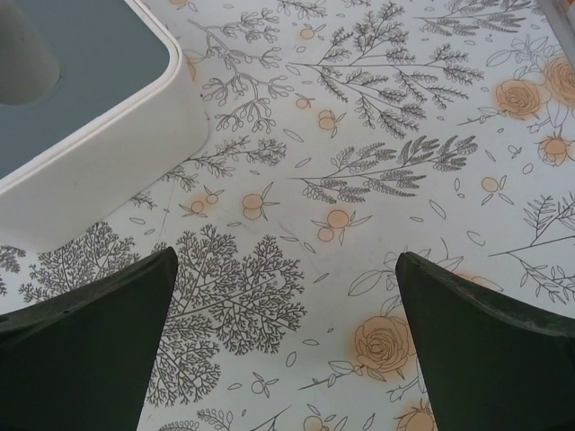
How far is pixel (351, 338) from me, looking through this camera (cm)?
About 17.3 cm.

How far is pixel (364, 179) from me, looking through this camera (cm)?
About 19.9 cm.

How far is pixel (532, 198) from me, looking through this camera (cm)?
About 19.6 cm.

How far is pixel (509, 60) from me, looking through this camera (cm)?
About 22.6 cm.

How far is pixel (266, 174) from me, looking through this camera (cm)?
About 20.0 cm.

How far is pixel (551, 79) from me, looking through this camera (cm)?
About 22.2 cm.

